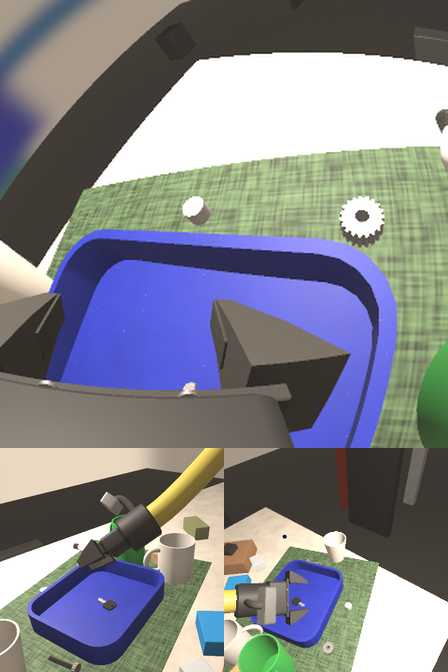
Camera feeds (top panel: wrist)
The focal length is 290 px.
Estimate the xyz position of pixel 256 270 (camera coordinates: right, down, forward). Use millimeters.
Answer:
(20, 27, 172)

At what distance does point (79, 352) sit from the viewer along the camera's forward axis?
0.667 feet

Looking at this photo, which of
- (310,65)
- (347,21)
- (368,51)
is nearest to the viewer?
(310,65)

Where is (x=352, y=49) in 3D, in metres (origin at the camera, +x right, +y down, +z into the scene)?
(0.968, -1.227, 1.702)

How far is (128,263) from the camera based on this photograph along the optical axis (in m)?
0.233

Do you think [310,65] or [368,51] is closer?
[310,65]

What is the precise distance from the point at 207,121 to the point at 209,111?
1.7cm

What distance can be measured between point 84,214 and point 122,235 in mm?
146

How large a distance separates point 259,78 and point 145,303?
264 millimetres

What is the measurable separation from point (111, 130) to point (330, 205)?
279.8cm

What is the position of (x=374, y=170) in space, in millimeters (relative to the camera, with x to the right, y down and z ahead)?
(106, -37, 185)

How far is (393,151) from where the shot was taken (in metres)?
0.185

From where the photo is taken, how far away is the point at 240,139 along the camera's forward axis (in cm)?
26.2

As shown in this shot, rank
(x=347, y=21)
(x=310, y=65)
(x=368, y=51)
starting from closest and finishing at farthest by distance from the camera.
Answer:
(x=310, y=65), (x=368, y=51), (x=347, y=21)

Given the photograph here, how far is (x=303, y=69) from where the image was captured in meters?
0.278

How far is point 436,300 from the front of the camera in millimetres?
128

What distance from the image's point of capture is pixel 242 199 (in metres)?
0.221

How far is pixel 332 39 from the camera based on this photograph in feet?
6.101

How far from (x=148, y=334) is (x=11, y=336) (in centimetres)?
13.5

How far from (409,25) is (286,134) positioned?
96.67 inches

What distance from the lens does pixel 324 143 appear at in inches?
8.57

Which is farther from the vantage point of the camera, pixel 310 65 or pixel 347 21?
pixel 347 21
